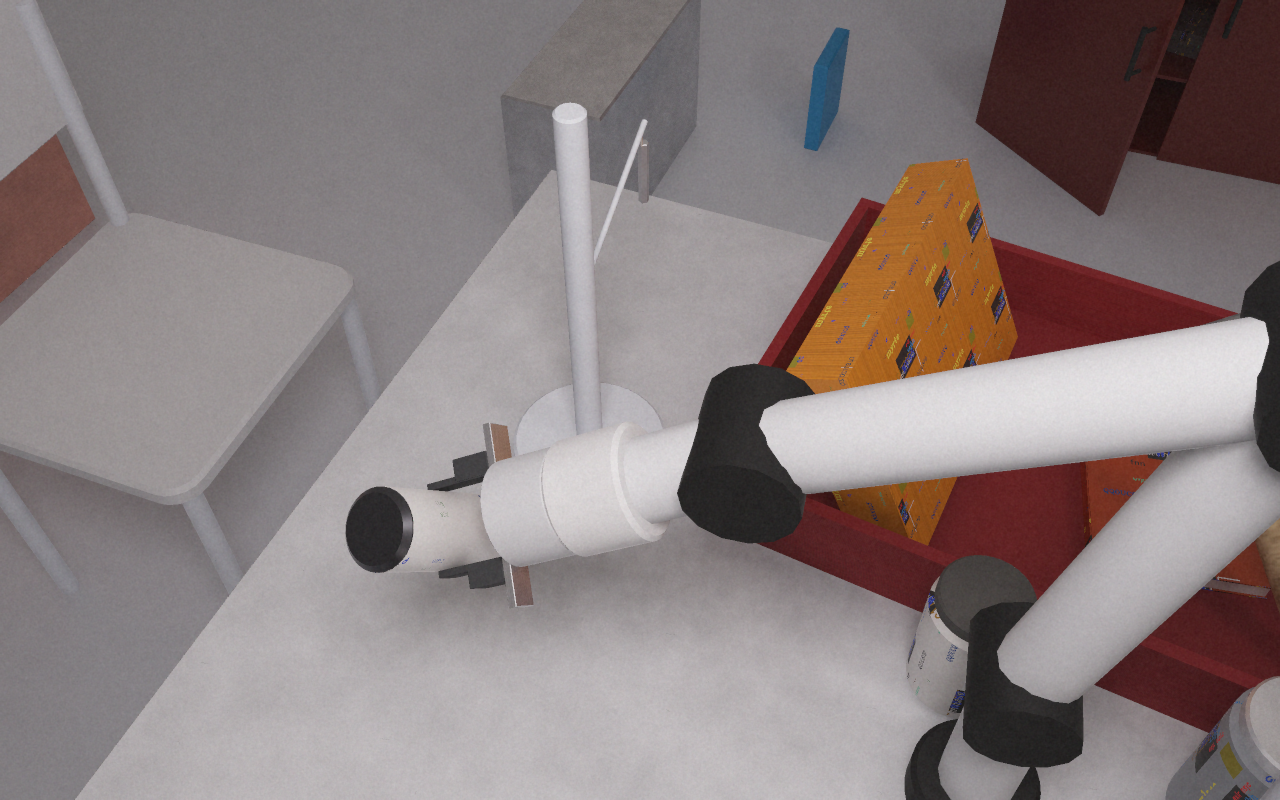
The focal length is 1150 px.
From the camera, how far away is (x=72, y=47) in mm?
2889

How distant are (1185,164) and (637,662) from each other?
2.13 m

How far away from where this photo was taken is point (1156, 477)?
56.5 cm

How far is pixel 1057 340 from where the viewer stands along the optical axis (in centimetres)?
116.7

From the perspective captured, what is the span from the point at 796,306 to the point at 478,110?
1.78 m

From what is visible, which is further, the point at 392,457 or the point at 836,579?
the point at 392,457

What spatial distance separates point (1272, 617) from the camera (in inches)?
37.60

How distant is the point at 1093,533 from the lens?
991 millimetres

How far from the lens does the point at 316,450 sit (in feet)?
6.65

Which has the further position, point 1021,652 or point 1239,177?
point 1239,177

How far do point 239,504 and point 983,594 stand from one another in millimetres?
1455

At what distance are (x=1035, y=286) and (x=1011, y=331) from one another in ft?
0.24

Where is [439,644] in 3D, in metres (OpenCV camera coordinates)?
(-0.165, 0.201, 0.947)

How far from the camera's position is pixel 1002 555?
99.7cm

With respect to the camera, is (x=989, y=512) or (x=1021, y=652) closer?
(x=1021, y=652)

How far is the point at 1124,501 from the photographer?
1.01 m

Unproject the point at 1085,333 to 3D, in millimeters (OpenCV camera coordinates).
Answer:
(454, -68, 1173)
